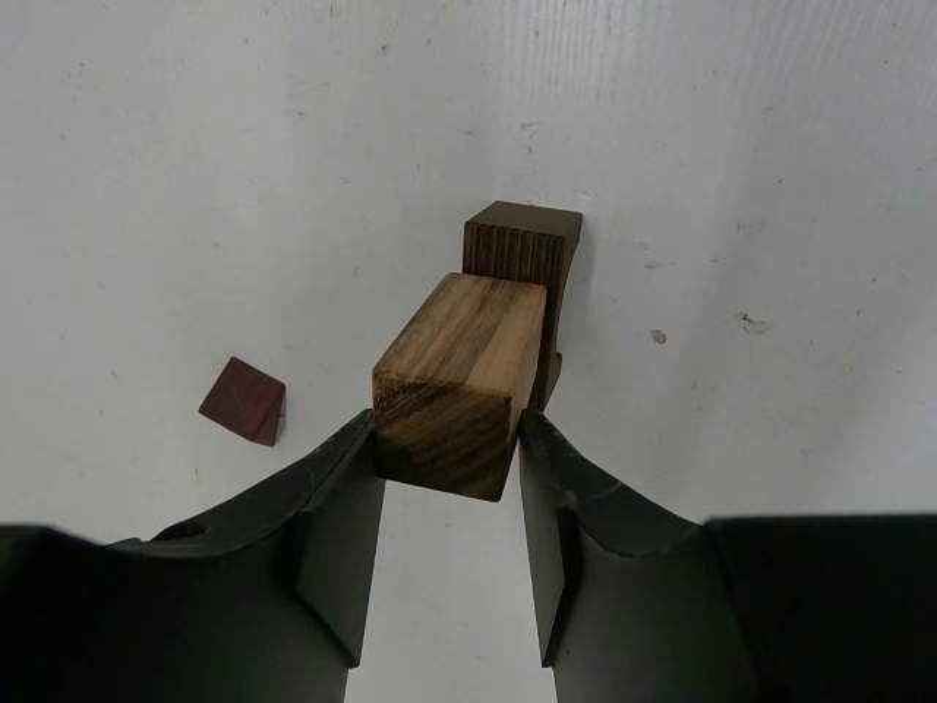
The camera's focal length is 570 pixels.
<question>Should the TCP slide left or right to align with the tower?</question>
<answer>right</answer>
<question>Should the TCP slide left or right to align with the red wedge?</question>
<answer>left</answer>
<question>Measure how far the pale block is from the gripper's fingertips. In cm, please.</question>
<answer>3.3</answer>
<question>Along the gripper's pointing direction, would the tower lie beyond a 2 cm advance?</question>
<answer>Yes.</answer>
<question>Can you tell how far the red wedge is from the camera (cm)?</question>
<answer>25.6</answer>
